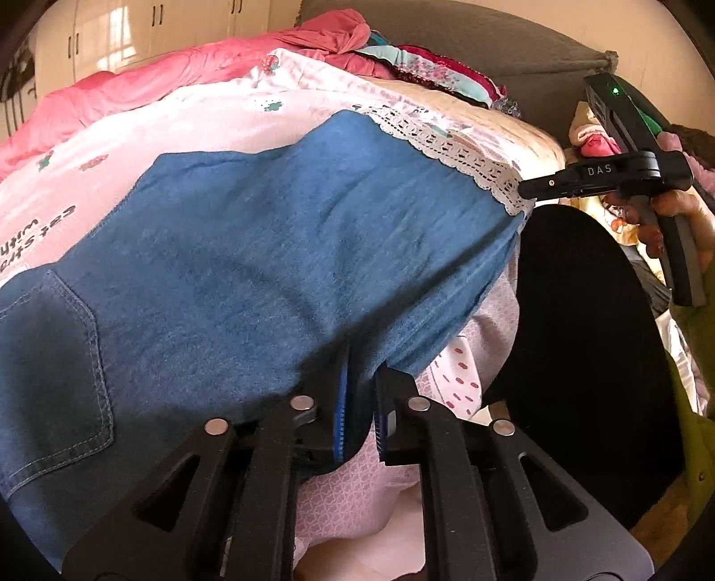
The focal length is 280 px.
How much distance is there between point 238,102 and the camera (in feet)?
1.25

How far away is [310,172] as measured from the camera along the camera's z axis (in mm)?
177

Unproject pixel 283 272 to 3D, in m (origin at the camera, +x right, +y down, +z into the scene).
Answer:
(-0.034, -0.006, 0.124)

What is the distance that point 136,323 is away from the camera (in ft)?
0.31

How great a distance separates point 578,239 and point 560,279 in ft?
0.16

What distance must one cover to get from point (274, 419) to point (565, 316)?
20.1 cm

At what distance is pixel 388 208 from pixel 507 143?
369mm

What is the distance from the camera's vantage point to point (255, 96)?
15.79 inches

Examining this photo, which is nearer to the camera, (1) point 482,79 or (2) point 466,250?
(2) point 466,250

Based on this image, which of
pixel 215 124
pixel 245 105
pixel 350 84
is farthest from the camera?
pixel 350 84

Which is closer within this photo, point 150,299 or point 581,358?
point 150,299

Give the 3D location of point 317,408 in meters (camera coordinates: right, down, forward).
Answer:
(-0.012, 0.036, 0.074)

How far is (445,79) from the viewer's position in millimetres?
826

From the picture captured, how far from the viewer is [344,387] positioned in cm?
8.7

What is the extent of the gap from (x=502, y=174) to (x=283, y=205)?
0.705 feet

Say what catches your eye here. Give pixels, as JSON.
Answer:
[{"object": "grey cushion", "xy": [469, 45]}, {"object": "pink quilt", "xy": [133, 85]}]

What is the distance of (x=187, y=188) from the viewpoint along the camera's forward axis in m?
0.16

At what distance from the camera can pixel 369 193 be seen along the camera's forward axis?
0.18 meters
